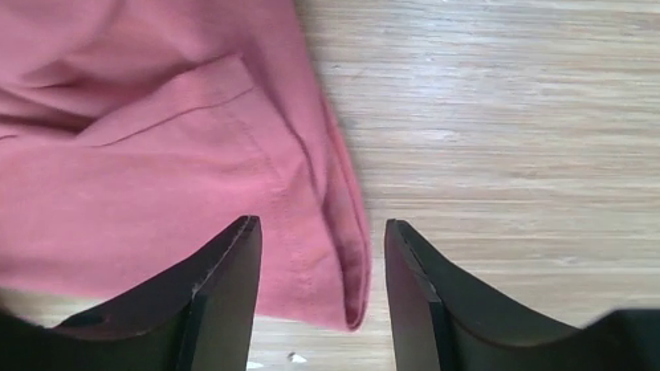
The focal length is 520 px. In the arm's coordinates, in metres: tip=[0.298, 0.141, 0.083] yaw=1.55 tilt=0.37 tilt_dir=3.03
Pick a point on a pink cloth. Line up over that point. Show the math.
Pink cloth: pixel (113, 100)
Going straight down, the gripper lands at: (317, 142)
Gap right in the picture ≈ -0.073 m
Gap up in the picture ≈ 0.018 m
Picture right, in the arm's axes = (cos(yaw), sin(yaw)) = (cos(1.55), sin(1.55)) = (0.021, 1.000)
Picture up, in the arm's axes = (-sin(yaw), cos(yaw)) = (-1.000, 0.021)
Move = gap right · picture right + gap up · picture up = -0.073 · (0.021, 1.000) + 0.018 · (-1.000, 0.021) = (-0.020, -0.073) m
Goal = tip + move = (0.298, 0.141) + (-0.020, -0.073) = (0.278, 0.068) m
Distance to move = √((-0.020)² + (-0.073)²) = 0.076 m
Lined up already (within 0.02 m)? 0.076 ≥ 0.02, so no
